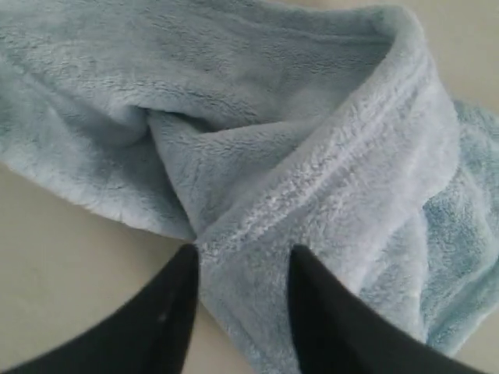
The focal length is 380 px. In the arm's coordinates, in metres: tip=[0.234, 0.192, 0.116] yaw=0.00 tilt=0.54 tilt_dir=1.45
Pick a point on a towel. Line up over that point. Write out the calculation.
Towel: pixel (179, 108)
Where the gripper would land: (228, 256)
Gap right in the image ~ -0.032 m
Gap up in the image ~ 0.087 m
Image right, in the arm's axes = (cos(yaw), sin(yaw)) = (cos(0.00), sin(0.00)) = (1.000, 0.000)
Image up, in the arm's axes = (-sin(yaw), cos(yaw)) = (0.000, 1.000)
Move = gap right * image right + gap up * image up = -0.032 * (1.000, 0.000) + 0.087 * (0.000, 1.000) = (-0.032, 0.087) m
New position = tip + move = (0.234, 0.192) + (-0.032, 0.087) = (0.202, 0.279) m
Distance to move = sqrt((-0.032)**2 + 0.087**2) = 0.093 m
Lined up before the move (within 0.02 m)? 0.093 >= 0.02, so no
